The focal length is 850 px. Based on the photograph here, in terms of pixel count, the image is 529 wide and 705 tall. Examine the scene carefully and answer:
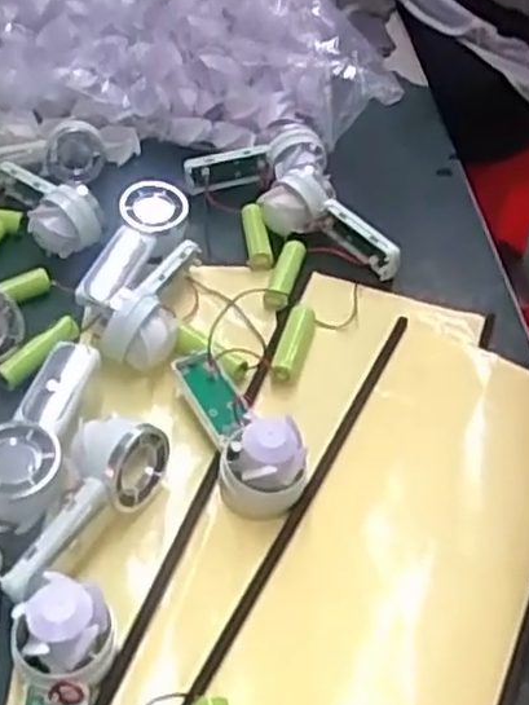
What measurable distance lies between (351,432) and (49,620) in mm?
175

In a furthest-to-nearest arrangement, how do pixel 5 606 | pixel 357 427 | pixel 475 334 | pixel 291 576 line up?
pixel 475 334, pixel 357 427, pixel 291 576, pixel 5 606

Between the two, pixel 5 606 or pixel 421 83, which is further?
pixel 421 83

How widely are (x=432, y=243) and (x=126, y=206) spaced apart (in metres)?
0.194

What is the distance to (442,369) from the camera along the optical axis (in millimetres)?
461

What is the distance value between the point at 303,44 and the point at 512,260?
99.7cm

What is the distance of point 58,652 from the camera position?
1.049 ft

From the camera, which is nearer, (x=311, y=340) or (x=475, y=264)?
(x=311, y=340)

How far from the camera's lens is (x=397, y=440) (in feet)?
1.407

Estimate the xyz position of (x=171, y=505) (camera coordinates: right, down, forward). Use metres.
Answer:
(-0.044, 0.071, 0.404)

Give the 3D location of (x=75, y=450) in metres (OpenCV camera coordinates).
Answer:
(-0.085, 0.044, 0.384)

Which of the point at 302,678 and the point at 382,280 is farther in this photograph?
the point at 382,280

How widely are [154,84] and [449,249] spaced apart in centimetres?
22.9

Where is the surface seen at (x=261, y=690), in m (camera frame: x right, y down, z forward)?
(-0.001, 0.133, 0.346)

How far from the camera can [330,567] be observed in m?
0.385

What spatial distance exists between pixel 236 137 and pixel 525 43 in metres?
0.513

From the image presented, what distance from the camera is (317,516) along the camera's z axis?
0.393m

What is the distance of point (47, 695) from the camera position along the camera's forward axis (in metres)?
0.322

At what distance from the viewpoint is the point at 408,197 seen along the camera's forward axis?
56.2 centimetres

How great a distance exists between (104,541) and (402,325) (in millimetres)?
203

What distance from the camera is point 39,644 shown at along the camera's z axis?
0.316m

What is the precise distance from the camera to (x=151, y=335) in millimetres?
432

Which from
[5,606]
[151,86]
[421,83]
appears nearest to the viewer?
[5,606]
